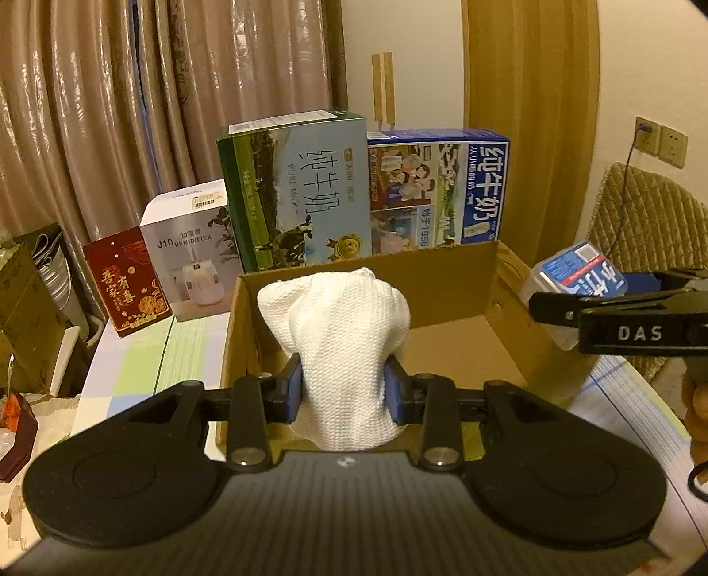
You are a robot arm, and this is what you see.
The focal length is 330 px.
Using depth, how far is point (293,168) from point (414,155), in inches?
Around 8.0in.
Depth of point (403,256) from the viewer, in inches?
It's about 15.1in away.
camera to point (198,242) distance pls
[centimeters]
43.2cm, roughly.
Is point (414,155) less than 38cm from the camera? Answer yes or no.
No.
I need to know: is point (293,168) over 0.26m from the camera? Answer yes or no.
Yes.
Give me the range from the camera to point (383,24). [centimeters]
Somewhere near 74.0cm.
